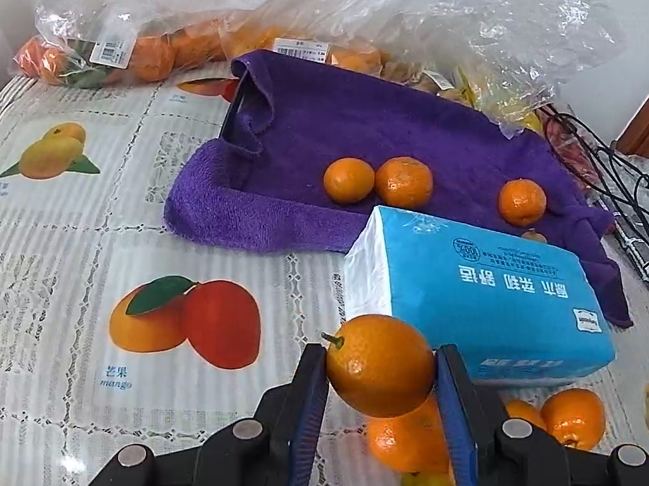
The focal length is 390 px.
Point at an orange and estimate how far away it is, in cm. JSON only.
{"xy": [381, 366], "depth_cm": 10.5}
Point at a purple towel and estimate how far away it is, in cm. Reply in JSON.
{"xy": [293, 129], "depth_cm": 31.0}
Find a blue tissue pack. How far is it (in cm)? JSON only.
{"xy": [515, 303], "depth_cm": 19.3}
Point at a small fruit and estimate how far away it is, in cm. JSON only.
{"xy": [522, 198], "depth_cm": 31.7}
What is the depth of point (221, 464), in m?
0.06
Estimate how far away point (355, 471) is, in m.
0.17
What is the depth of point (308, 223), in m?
0.21
